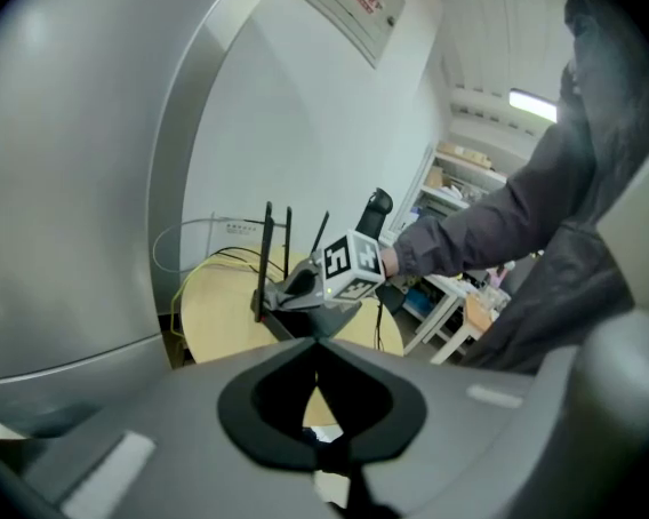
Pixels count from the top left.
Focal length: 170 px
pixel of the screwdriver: Not in frame.
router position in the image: (x=281, y=324)
